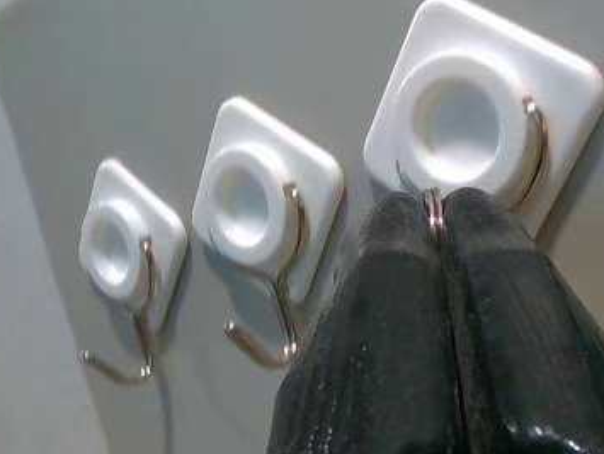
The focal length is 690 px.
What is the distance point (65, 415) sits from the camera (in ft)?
0.89

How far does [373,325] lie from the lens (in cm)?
6.6

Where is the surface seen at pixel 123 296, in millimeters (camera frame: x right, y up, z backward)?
(-50, -19, -207)

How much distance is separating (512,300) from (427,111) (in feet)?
0.22

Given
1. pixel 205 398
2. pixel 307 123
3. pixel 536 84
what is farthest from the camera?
pixel 205 398

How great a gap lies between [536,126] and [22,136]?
18.7 centimetres

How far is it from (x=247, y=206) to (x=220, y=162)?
0.040 feet

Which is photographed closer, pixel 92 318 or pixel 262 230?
pixel 262 230

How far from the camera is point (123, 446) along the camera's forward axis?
9.50 inches

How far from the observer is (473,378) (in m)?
0.06

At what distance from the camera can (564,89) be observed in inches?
4.30

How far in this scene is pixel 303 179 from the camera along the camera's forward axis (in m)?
0.15

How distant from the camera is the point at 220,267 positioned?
7.33 inches

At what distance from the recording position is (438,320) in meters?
0.07

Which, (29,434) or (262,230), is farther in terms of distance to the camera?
(29,434)

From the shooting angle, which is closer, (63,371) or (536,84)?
(536,84)

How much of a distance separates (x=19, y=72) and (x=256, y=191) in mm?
119

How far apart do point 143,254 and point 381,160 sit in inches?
3.37

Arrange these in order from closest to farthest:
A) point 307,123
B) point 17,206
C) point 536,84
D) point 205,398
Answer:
point 536,84
point 307,123
point 205,398
point 17,206

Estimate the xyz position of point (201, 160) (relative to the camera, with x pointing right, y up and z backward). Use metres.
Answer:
(-0.025, 0.017, -0.180)

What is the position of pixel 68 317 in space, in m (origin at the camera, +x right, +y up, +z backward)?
(-0.079, -0.030, -0.251)

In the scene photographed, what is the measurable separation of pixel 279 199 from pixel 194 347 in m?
0.07

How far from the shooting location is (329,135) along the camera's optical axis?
0.15 m
